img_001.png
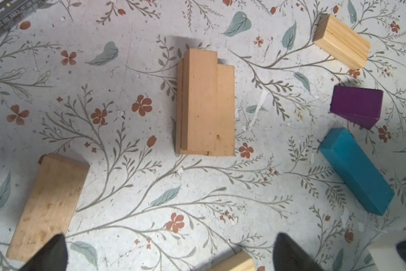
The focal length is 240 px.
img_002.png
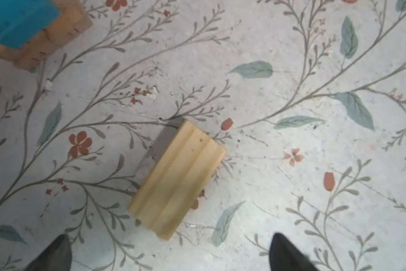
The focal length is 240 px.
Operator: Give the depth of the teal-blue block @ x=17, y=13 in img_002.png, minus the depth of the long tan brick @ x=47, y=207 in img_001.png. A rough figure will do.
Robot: -0.05 m
